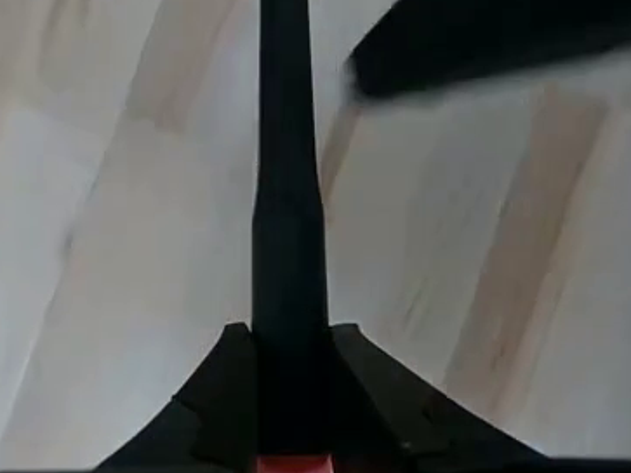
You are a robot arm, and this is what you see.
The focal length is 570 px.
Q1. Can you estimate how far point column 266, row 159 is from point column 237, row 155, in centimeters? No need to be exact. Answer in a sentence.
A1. The straight-line distance between point column 237, row 155 and point column 266, row 159 is 15 centimeters.

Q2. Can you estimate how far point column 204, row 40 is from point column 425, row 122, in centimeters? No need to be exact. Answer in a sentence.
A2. The straight-line distance between point column 425, row 122 and point column 204, row 40 is 11 centimeters.

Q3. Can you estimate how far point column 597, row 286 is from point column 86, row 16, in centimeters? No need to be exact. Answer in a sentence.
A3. The straight-line distance between point column 86, row 16 and point column 597, row 286 is 26 centimeters.

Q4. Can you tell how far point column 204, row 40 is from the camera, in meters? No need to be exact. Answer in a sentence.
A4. Looking through the camera, point column 204, row 40 is about 0.25 meters away.

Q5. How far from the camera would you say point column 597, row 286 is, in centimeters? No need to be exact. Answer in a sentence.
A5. In this image, the depth of point column 597, row 286 is roughly 28 centimeters.

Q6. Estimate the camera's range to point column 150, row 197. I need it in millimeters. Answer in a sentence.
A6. From the viewpoint of this photo, point column 150, row 197 is 241 millimeters away.

